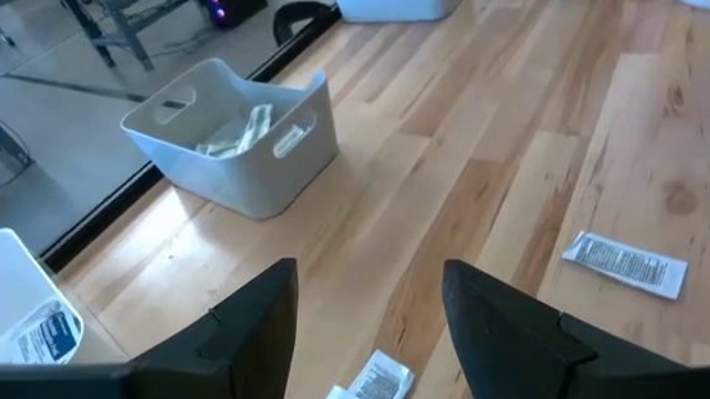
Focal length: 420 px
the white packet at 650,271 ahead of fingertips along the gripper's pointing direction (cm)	13
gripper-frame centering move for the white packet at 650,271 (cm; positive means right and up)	(+19, -7)
